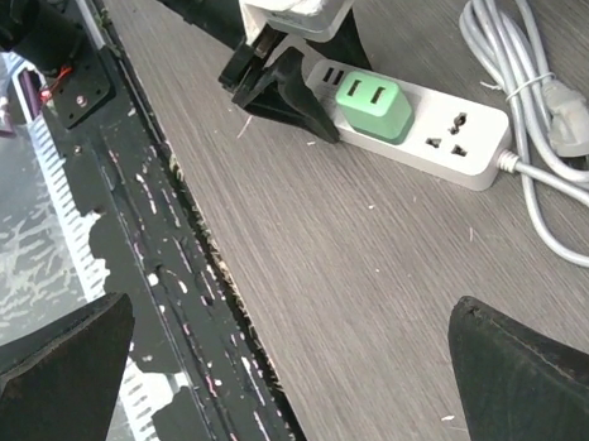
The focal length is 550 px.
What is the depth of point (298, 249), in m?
0.431
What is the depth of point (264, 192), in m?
0.458
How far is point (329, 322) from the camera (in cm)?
40.6
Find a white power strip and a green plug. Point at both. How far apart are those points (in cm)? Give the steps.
White power strip: pixel (458, 139), depth ≈ 36.5 cm
Green plug: pixel (372, 101), depth ≈ 34.9 cm
Gap in the image plane ≈ 6.3 cm
Depth gap = 36.5 - 34.9 = 1.6 cm
Total distance = √(gap in the image plane² + depth gap²) = √(6.3² + 1.6²) = 6.5 cm
